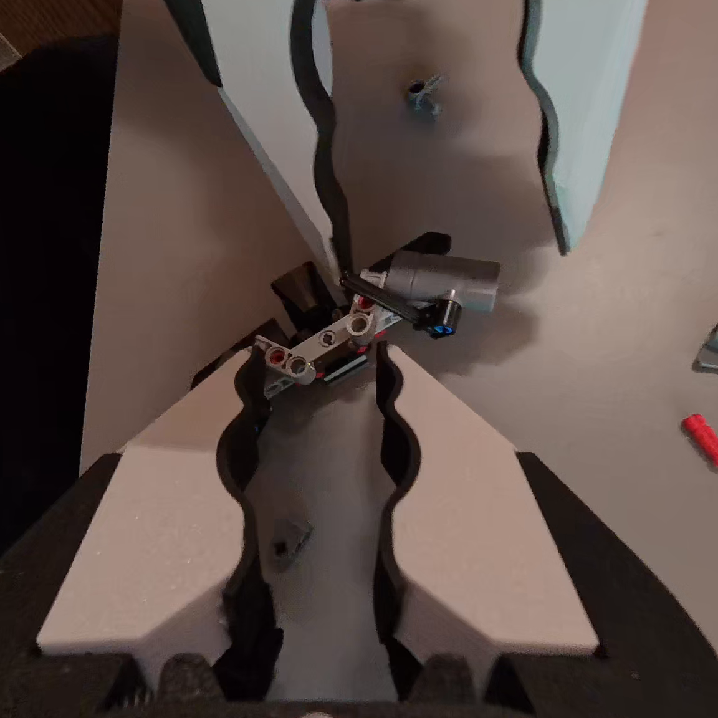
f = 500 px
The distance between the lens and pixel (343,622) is 15.0 centimetres.
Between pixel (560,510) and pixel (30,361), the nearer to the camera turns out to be pixel (560,510).
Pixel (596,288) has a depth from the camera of 17.2 centimetres.
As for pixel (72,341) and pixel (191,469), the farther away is pixel (72,341).
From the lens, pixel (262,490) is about 16.8 centimetres away.
